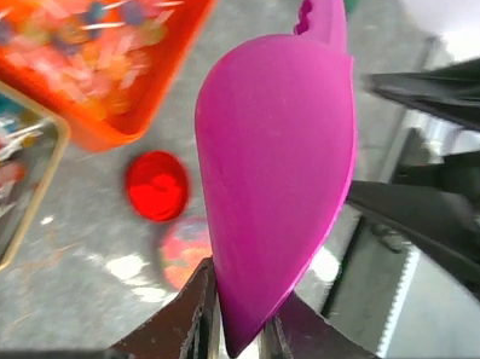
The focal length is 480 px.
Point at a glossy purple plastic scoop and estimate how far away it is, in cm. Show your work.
Location: (276, 103)
Opposite edges: (202, 174), (352, 167)
Span in the image = √((352 - 202)² + (174 - 167)²) = 150 px
True span ≈ 4.0 cm
Depth = focal length × true span / span in the image = 480 × 4.0 / 150 = 12.8 cm
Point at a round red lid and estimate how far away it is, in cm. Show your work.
Location: (157, 178)
Opposite edges: (157, 151), (157, 221)
Span in the image = 221 - 151 = 70 px
True span ≈ 6.3 cm
Depth = focal length × true span / span in the image = 480 × 6.3 / 70 = 43.2 cm
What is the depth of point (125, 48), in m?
0.416
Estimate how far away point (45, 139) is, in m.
0.348
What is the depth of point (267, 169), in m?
0.119
